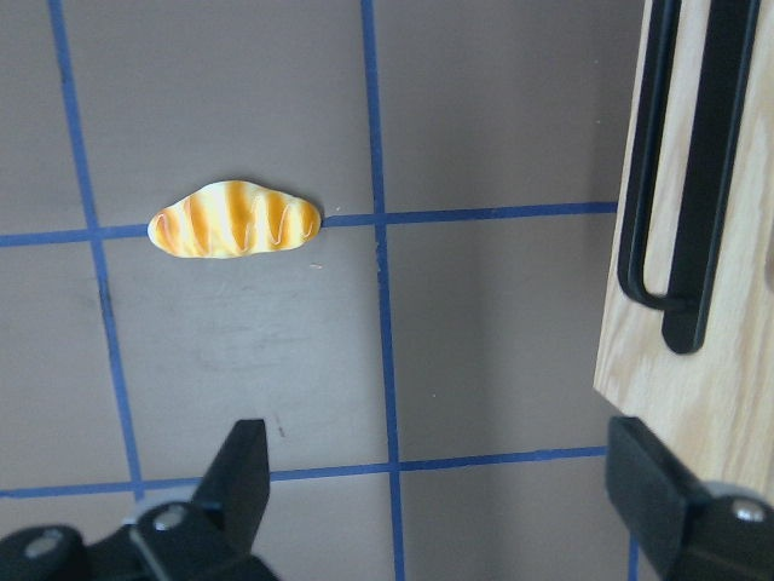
fingers to the handle at (x=732, y=21) forward along the gripper's pointing direction	4.5 inches
the handle at (x=732, y=21) horizontal side vs hand	right
TCP vertical move in camera frame for the handle at (x=732, y=21)	up
